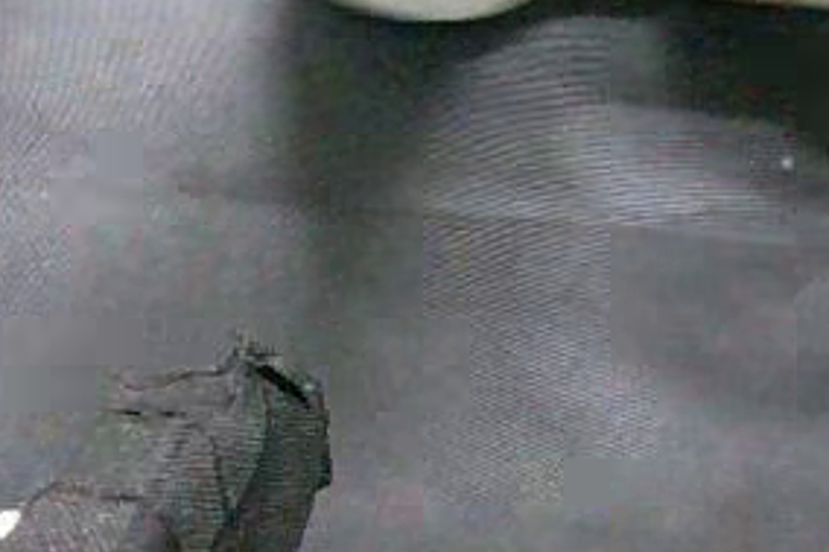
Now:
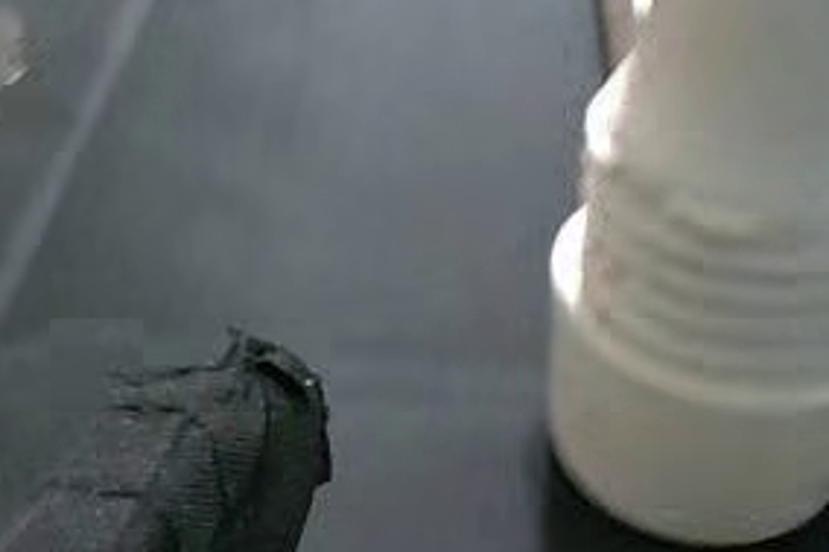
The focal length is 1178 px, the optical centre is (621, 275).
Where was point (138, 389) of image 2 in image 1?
on the gripper
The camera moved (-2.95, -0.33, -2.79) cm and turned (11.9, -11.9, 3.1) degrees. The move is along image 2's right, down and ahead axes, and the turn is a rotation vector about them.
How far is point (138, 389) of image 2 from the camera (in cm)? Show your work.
Match in image 1: it moves with the camera, so can't triangulate
Depth ≈ 8.2 cm
